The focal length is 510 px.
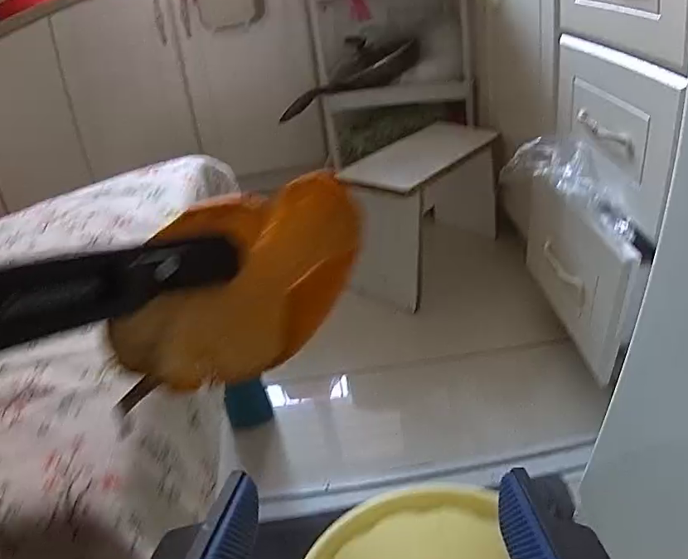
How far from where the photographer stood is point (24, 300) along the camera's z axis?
0.291 ft

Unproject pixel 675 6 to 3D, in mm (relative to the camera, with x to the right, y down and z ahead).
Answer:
(339, -310, 402)

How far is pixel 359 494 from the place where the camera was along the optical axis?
2.178 feet

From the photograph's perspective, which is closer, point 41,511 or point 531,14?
point 41,511

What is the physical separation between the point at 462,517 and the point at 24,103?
1596 mm

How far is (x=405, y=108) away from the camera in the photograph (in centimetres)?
120.0

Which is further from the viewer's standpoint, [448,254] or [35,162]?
[35,162]

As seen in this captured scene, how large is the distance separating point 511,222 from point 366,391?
0.596 metres

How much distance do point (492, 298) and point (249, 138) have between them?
0.857 m

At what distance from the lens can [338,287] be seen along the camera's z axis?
7.16 inches

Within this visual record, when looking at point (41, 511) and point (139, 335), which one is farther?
point (41, 511)

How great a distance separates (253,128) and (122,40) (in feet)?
1.569

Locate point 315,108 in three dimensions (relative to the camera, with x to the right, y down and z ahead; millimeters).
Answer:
(-85, -491, 1403)

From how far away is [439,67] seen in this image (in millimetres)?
1156

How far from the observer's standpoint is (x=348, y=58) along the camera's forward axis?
1183 mm

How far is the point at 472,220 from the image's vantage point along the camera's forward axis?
1165 mm

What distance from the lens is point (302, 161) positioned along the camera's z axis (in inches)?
58.71

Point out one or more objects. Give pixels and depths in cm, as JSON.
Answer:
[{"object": "peel", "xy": [255, 290], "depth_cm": 17.8}]
